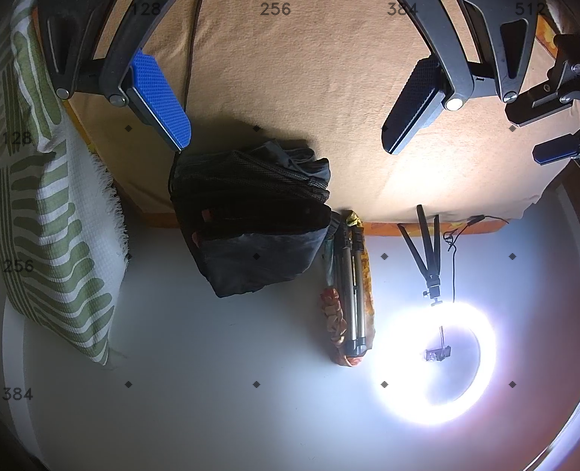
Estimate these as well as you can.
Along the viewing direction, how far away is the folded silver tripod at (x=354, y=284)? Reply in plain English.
20.4 inches, roughly.
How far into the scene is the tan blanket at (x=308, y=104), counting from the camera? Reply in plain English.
It's 11.5 inches away.
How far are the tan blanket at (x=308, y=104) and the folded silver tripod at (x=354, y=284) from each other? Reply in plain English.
15.6 inches or so.
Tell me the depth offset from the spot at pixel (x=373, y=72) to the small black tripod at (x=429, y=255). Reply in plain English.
10.3 inches more distance.
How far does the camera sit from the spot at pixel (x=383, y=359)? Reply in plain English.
Somewhere near 19.0 inches.
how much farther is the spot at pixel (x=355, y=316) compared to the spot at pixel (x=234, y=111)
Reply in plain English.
About 7.3 inches.
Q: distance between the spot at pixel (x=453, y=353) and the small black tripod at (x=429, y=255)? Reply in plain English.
Best guess: 11.3 inches.
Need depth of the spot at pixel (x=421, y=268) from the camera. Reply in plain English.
That's 20.7 inches.
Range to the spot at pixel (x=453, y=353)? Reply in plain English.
The depth is 17.4 inches.
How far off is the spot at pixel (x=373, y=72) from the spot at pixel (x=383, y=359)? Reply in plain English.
Close to 23.2 inches.
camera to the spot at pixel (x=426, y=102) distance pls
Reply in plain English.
Estimated at 2.5 inches.
